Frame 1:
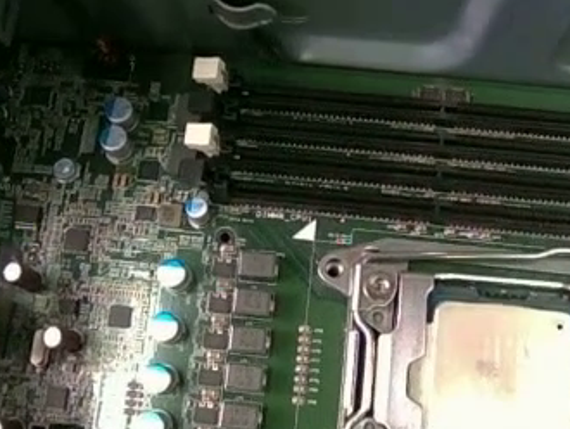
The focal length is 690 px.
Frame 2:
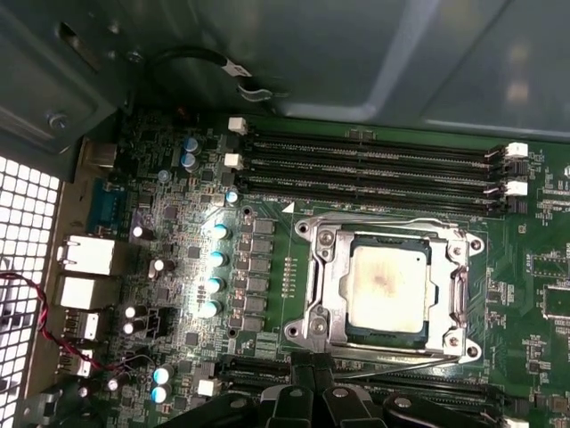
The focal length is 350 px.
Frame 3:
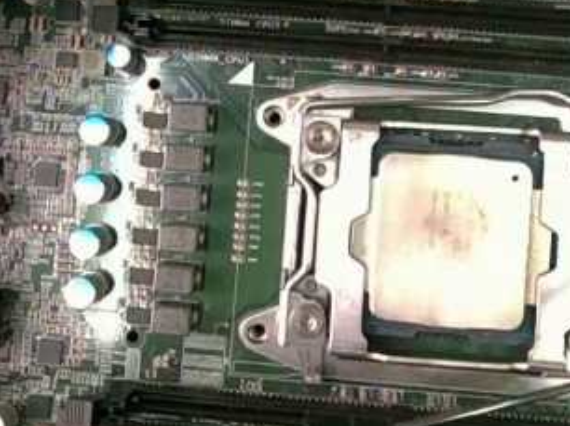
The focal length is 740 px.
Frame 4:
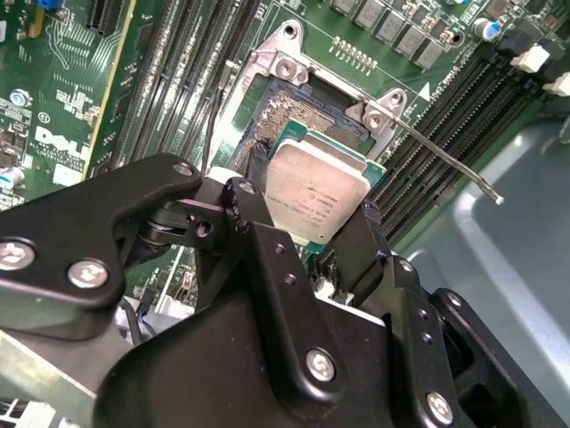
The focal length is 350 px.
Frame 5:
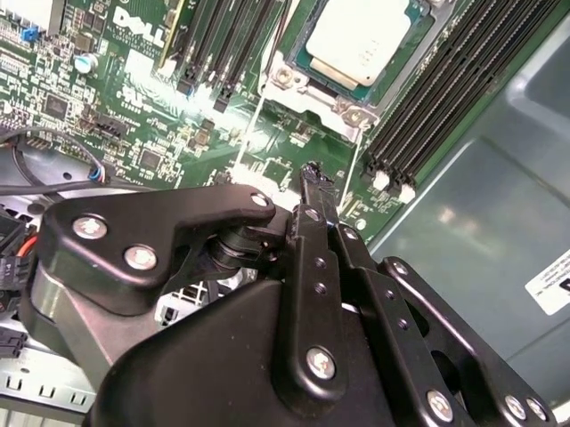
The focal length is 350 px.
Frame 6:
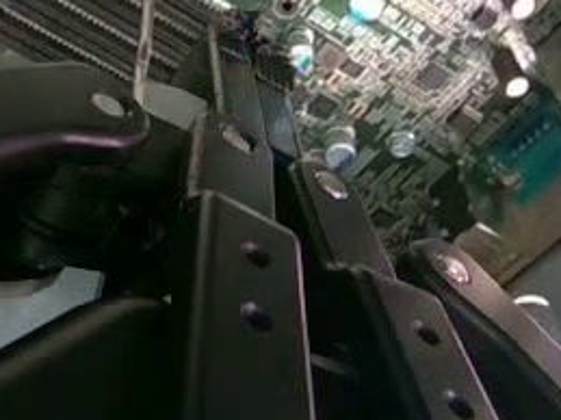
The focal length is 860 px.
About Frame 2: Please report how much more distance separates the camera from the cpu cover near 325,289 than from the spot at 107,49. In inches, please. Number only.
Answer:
1.6
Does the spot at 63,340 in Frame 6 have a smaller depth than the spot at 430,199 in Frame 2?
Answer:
yes
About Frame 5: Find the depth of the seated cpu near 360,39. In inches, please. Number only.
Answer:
7.0
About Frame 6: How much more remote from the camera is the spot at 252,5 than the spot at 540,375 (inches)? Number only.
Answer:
3.9
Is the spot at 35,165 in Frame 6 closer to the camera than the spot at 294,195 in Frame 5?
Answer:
yes
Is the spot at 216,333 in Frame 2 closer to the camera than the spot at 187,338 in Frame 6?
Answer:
no
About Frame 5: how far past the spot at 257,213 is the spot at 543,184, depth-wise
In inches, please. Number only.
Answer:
1.9
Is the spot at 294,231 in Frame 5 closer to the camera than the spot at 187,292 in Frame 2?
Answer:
yes
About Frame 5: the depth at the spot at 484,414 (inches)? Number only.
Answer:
3.2
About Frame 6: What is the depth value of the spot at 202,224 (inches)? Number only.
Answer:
3.8
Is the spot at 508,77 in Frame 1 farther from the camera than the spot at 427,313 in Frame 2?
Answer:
yes
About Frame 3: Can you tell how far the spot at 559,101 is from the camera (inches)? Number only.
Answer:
7.3
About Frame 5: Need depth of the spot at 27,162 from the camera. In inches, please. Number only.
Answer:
9.1
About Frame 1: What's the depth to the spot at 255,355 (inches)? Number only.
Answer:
7.4
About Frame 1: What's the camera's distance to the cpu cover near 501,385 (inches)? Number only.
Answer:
7.0
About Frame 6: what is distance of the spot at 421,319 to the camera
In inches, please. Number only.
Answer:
4.0
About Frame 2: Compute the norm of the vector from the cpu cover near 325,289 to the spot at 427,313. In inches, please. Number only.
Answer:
2.1
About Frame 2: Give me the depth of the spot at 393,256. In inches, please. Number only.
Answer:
7.2
